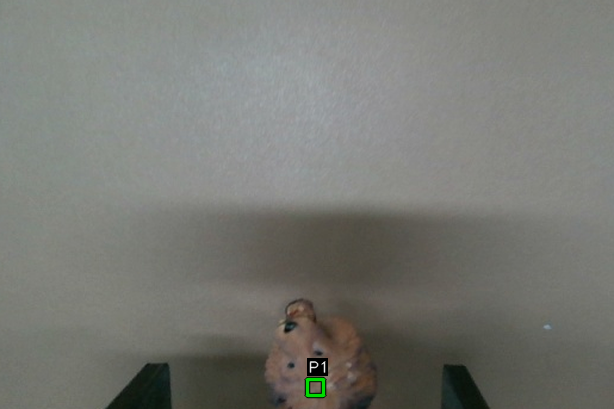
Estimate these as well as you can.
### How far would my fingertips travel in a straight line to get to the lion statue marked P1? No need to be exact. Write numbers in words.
four centimetres

